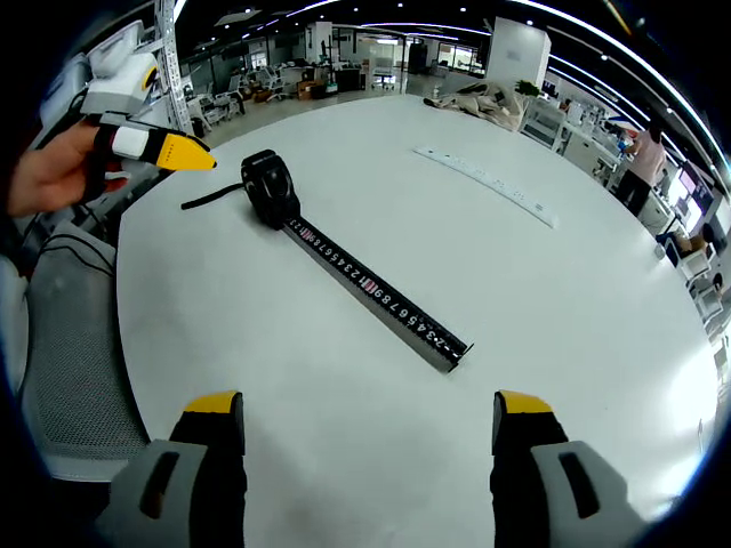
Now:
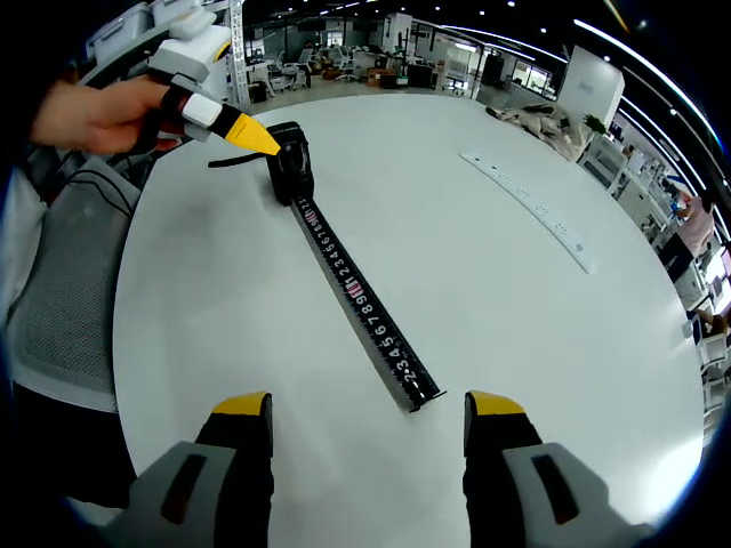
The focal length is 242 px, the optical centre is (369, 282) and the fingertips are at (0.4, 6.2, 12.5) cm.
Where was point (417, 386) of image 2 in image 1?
[448, 348]
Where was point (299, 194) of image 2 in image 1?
[289, 216]
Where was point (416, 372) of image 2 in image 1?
[443, 337]
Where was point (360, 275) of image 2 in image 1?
[371, 273]
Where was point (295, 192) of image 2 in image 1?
[284, 215]
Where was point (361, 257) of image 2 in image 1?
[363, 259]
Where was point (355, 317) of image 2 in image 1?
[380, 309]
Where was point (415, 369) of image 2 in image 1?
[441, 335]
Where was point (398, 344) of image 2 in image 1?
[421, 319]
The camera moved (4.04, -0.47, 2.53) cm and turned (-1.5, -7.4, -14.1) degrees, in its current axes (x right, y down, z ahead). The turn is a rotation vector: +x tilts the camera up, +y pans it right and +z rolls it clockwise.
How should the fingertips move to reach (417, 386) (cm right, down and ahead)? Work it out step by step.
In image 1: (448, 348)
Lens distortion: small
With the camera's turn undone = (448, 348) rotated by (1.5, 7.4, 14.1) degrees = (464, 366)
Disparity in x = 464 - 417 = 47 px
Pixels from centre = 464 - 369 = 95 px
Depth = (focal length · move right - pixels from centre · move ahead) / disparity = (242 · 4.04 - 95 · 2.53) / 47 = (977.68 - 240.35) / 47 = 737.33 / 47 = 15.7 cm
Right of the camera ≈ 3.3 cm
Down from the camera ≈ 7.3 cm
From the fingertips = (right, down, depth) - fingertips = (3.3, 7.3, 15.7) - (0.4, 6.2, 12.5) = (2.9, 1.1, 3.2) cm
Between the fingers? no
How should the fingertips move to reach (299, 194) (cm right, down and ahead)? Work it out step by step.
In image 1: (289, 216)
Lens distortion: small
With the camera's turn undone = (289, 216) rotated by (1.5, 7.4, 14.1) degrees = (340, 198)
Disparity in x = 340 - 299 = 41 px
Pixels from centre = 340 - 369 = -29 px
Depth = (focal length · move right - pixels from centre · move ahead) / disparity = (242 · 4.04 - (-29) · 2.53) / 41 = (977.68 - (-73.37)) / 41 = 1051.05 / 41 = 25.6 cm
Right of the camera ≈ -8.0 cm
Down from the camera ≈ -10.1 cm
From the fingertips = (right, down, depth) - fingertips = (-8.0, -10.1, 25.6) - (0.4, 6.2, 12.5) = (-8.4, -16.3, 13.1) cm
Between the fingers? no
